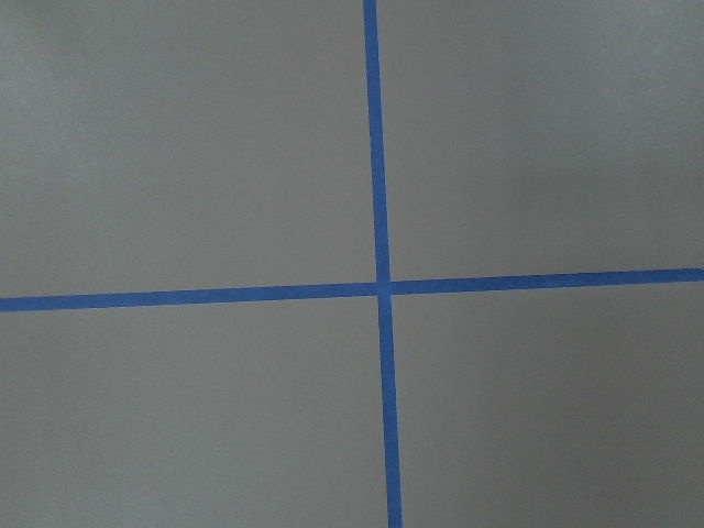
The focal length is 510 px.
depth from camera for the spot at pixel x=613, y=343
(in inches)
14.5 in

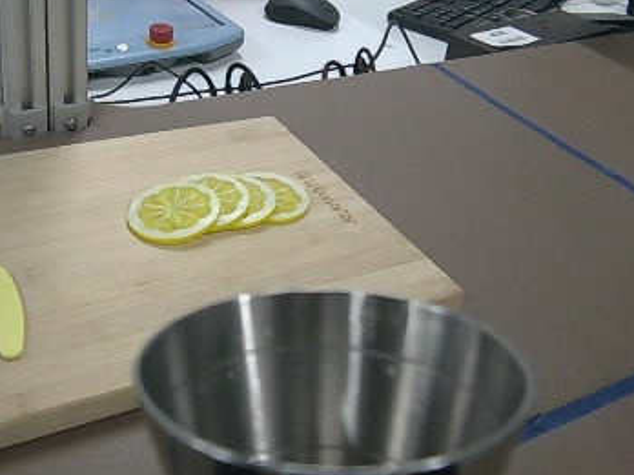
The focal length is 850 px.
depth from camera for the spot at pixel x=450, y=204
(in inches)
24.7 in

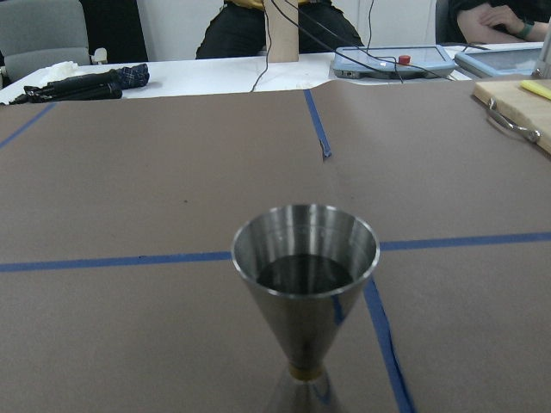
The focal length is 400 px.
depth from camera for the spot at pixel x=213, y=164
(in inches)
17.1 in

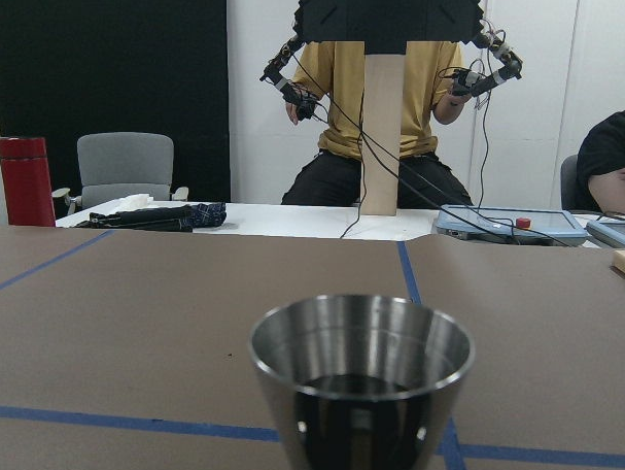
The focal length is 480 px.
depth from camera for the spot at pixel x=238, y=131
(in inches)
98.2 in

